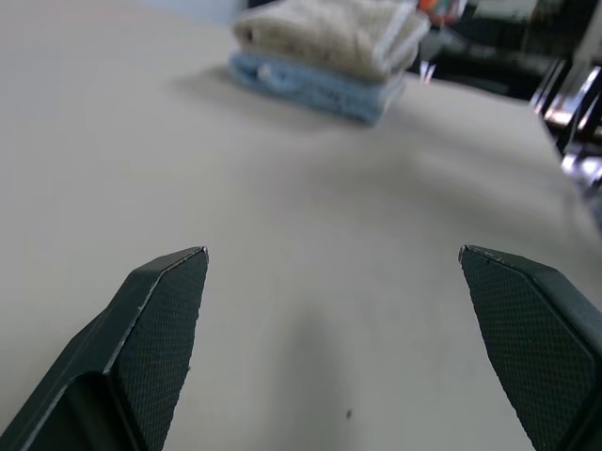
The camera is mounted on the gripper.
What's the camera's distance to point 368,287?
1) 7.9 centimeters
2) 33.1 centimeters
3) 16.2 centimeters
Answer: 3
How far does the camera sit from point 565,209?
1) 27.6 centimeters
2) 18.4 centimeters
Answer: 1
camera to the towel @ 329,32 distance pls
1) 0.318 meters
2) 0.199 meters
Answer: 1
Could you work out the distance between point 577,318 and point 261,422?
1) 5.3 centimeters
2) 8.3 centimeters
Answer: 2
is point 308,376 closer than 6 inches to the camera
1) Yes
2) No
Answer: 1
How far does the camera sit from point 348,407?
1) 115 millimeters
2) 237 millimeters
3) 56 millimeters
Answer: 1
